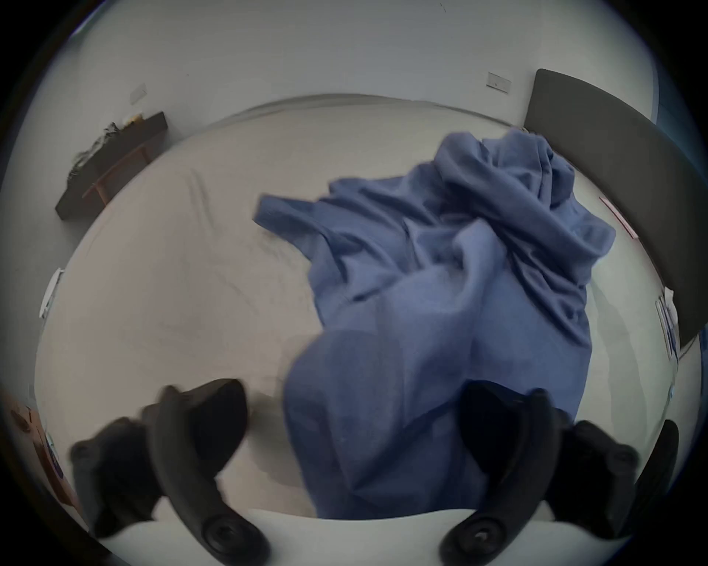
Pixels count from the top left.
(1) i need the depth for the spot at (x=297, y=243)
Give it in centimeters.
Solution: 15.6 centimeters
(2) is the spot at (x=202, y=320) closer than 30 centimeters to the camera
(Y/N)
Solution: Y
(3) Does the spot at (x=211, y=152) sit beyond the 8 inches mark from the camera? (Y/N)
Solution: Y
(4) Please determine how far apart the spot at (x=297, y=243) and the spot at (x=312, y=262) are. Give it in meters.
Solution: 0.027 meters
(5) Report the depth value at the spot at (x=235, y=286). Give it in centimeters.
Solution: 13.9 centimeters
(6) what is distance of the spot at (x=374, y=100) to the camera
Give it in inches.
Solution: 26.9 inches
